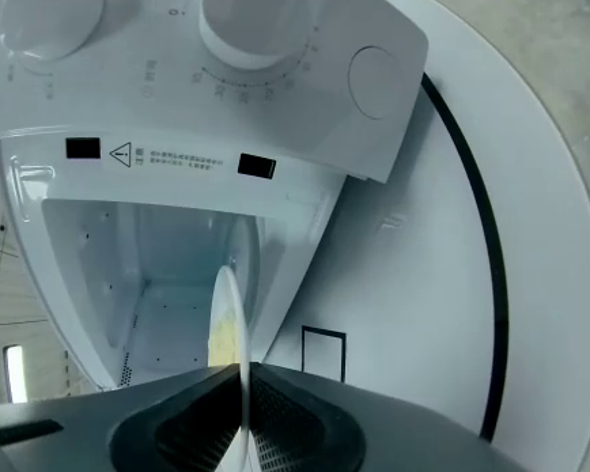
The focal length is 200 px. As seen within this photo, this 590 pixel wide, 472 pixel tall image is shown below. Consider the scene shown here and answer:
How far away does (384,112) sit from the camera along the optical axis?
0.335 feet

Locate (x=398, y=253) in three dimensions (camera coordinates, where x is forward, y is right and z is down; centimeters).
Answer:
(13.1, 6.7, 1.0)

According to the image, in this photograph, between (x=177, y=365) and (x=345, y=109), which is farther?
(x=177, y=365)

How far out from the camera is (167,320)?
0.328 metres

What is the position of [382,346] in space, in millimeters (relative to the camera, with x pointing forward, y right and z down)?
(126, 62, 71)

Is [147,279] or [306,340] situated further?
[147,279]

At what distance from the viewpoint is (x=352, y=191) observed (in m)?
0.175

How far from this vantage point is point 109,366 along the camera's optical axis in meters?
0.158

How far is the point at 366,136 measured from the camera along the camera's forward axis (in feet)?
0.348

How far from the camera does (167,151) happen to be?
9.6 centimetres

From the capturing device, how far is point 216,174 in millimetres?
114

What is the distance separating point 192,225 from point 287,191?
0.303 metres

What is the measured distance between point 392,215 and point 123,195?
17.1cm

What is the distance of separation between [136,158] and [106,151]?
18 millimetres

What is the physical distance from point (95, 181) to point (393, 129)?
0.557 ft

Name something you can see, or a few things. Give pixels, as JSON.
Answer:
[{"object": "plate", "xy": [230, 328]}, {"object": "dial panel", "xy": [203, 56]}]

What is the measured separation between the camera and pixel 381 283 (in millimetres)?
139
